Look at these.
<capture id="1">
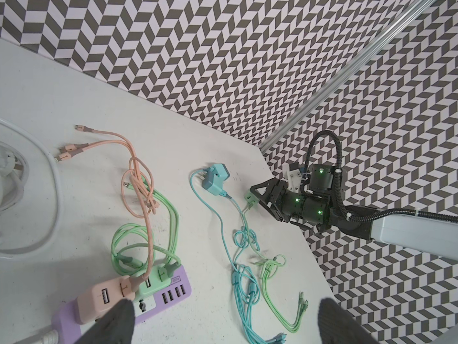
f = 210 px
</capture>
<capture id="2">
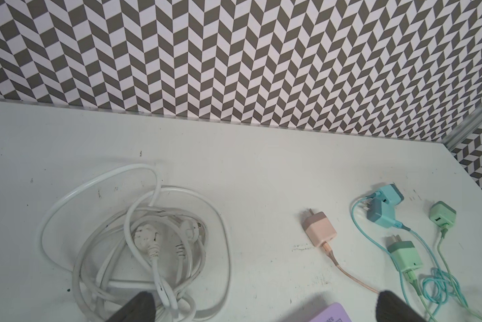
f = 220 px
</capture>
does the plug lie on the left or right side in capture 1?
left
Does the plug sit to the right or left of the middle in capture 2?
right
